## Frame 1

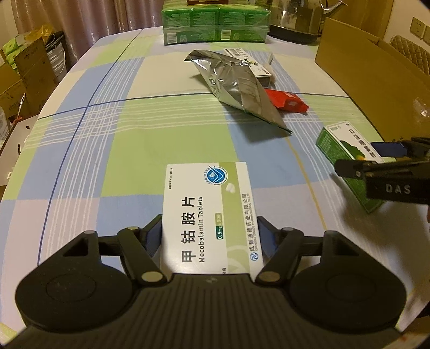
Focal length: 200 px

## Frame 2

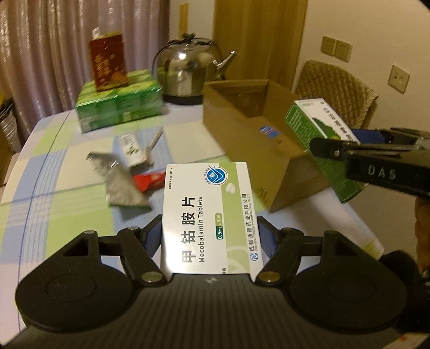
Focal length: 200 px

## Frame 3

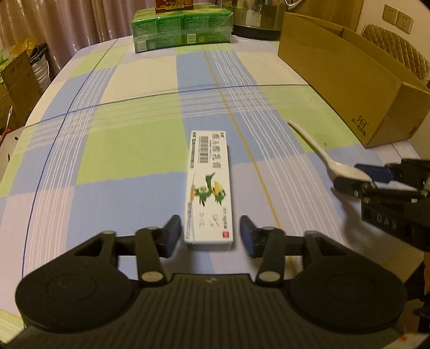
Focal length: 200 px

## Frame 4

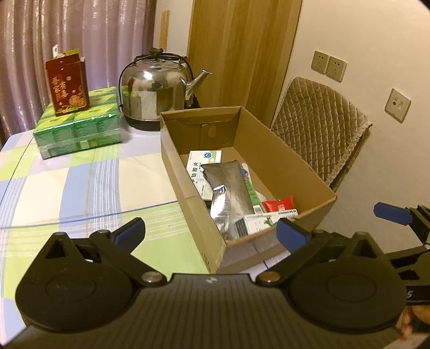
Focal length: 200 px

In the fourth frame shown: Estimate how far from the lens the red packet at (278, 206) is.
35.7 centimetres

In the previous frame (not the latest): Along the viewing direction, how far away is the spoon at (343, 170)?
20.0 centimetres

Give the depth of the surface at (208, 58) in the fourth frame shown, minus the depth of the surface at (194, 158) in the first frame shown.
46.4 centimetres

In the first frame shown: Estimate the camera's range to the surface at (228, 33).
41.0 centimetres

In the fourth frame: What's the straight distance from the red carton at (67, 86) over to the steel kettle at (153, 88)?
25.7 centimetres

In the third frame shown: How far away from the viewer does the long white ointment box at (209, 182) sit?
17.3 centimetres

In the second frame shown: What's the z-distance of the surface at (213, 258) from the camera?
12.3 centimetres

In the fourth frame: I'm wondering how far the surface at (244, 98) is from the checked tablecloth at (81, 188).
75.6 centimetres

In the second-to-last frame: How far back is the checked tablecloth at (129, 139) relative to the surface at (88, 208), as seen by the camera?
6.3 centimetres

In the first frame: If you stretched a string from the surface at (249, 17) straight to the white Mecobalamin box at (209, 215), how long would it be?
47.6 centimetres

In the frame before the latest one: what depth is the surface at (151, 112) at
28.7 centimetres

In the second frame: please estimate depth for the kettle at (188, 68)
60.2 centimetres

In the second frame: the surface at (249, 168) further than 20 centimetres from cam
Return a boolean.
true

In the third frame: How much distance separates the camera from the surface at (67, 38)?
94.1 centimetres

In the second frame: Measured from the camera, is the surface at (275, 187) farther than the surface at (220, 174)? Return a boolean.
true

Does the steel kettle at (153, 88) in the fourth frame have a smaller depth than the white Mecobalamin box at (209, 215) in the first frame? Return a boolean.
false

